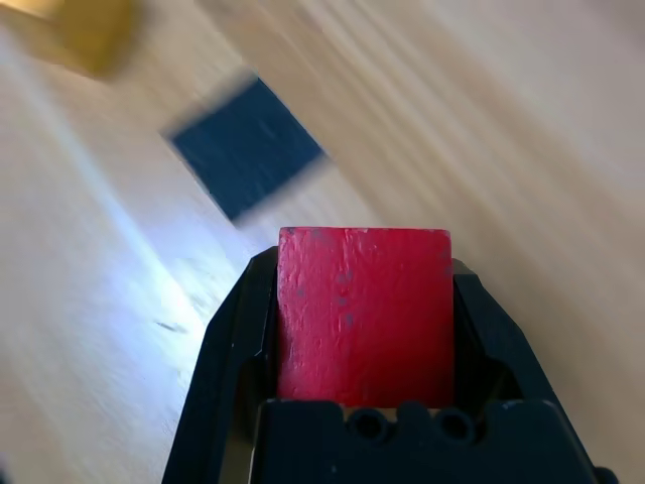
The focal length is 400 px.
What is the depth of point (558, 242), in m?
0.152
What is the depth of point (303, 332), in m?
0.099
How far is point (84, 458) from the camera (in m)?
0.141
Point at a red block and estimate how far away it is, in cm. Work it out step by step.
Location: (365, 314)
Edge pixels: (279, 317), (453, 317)
Span in the image = 453 - 279 = 174 px
True span ≈ 4.4 cm
Distance = focal length * true span / span in the image = 400 * 4.4 / 174 = 10.1 cm
